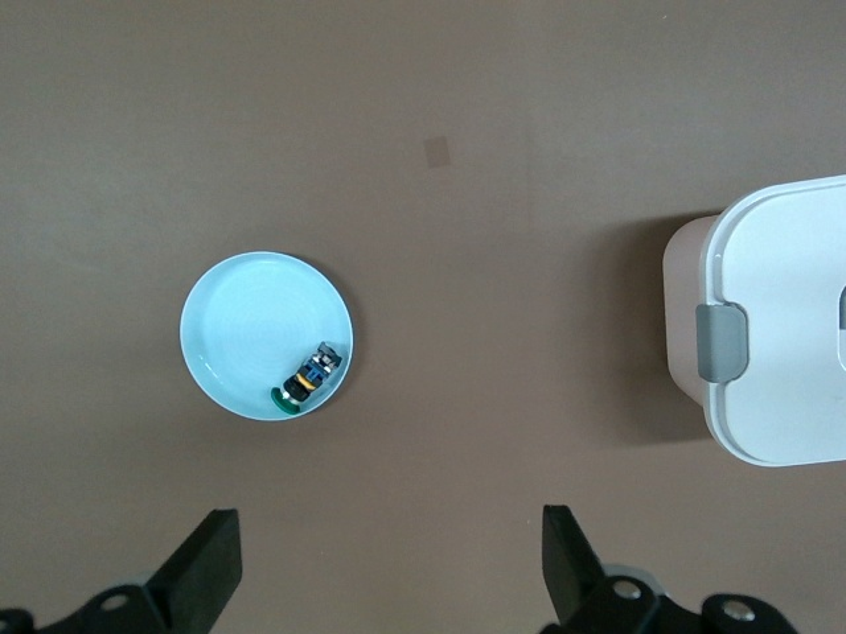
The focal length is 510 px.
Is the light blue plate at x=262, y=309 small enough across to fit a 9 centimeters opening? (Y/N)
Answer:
N.
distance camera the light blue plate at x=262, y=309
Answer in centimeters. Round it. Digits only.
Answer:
56
